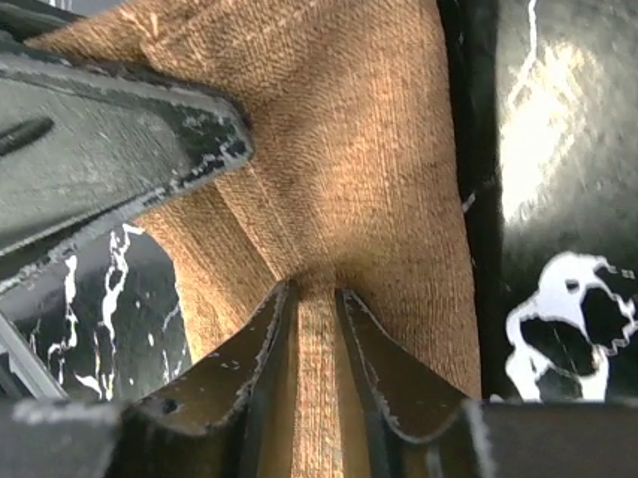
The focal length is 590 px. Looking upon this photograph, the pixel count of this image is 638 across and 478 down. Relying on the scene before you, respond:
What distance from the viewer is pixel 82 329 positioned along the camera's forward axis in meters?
0.27

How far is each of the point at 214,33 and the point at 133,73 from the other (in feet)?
0.06

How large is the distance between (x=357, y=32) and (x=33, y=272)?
79 millimetres

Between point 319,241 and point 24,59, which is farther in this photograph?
point 319,241

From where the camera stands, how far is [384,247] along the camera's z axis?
12.9cm

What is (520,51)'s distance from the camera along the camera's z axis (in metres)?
0.12

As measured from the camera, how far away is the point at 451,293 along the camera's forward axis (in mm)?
132

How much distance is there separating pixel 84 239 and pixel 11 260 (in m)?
0.01

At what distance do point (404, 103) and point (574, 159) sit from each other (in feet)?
0.12

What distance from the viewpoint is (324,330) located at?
0.474 feet

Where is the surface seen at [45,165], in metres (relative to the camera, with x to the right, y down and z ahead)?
(-0.047, -0.013, 0.099)

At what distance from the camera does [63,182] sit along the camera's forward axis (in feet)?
0.34

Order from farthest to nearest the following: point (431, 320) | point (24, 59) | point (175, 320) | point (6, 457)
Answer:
point (175, 320), point (431, 320), point (24, 59), point (6, 457)

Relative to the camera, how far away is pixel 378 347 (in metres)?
0.10

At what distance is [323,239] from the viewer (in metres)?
0.13

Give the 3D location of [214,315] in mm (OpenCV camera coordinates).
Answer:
(-28, 20, 156)

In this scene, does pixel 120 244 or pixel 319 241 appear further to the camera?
pixel 120 244

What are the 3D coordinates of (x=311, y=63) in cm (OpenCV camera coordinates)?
(-0.2, -3.6, 11.8)

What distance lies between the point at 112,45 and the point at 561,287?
101 mm

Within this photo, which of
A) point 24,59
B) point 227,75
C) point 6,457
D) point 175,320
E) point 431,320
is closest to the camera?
point 6,457

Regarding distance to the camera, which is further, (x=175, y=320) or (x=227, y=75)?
(x=175, y=320)

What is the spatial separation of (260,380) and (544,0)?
0.09 meters

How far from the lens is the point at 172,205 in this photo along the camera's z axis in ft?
0.43
